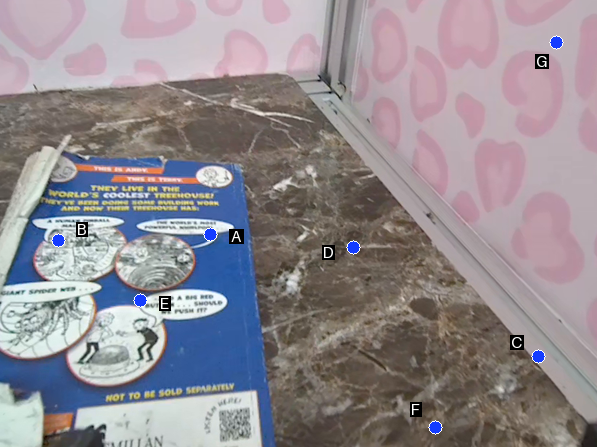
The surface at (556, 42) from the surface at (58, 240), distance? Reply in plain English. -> Roughly 332 mm.
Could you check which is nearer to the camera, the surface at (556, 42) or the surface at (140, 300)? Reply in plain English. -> The surface at (140, 300) is the nearer one.
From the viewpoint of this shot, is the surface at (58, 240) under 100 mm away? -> No.
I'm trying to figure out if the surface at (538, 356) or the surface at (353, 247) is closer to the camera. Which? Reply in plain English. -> the surface at (538, 356)
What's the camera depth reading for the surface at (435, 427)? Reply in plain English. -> About 232 mm from the camera.
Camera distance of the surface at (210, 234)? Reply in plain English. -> 279 mm, roughly.
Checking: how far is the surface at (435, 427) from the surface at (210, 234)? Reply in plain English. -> Around 148 mm.
